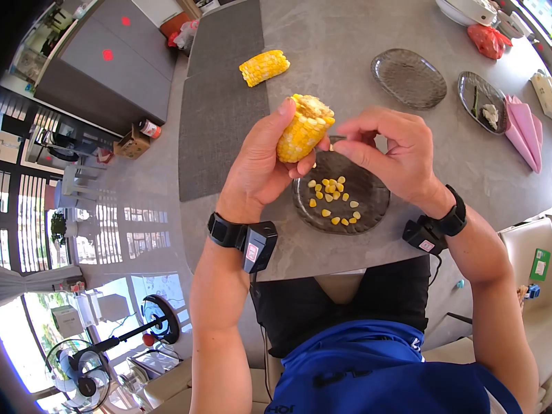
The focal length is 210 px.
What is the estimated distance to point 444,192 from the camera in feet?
0.644

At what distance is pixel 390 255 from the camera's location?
0.284 m

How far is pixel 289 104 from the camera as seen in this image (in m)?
0.184

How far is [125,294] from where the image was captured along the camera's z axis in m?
2.347

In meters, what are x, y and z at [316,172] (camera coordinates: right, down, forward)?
(0.062, -0.053, 0.321)

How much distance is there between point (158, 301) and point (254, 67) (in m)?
1.683

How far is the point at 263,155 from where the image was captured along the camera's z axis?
8.60 inches

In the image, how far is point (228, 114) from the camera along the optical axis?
0.368 meters

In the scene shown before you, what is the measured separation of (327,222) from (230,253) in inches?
5.75

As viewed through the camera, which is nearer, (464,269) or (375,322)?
(464,269)

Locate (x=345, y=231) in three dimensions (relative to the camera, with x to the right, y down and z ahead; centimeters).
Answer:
(10.0, 3.5, 29.6)

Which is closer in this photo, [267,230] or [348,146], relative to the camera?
[348,146]

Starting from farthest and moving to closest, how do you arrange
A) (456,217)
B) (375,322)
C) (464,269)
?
(375,322) → (464,269) → (456,217)

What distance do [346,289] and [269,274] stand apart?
334 millimetres

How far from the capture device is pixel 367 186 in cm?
30.3

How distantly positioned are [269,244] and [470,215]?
273 millimetres

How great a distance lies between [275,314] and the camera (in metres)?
0.503

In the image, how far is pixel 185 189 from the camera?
0.379m

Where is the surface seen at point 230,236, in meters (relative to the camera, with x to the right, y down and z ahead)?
(-0.058, 0.037, 0.266)

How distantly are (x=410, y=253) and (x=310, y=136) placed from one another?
235mm

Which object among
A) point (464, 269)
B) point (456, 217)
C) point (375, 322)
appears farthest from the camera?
point (375, 322)

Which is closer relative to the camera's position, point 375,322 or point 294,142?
point 294,142

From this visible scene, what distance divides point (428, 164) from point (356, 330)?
15.67 inches
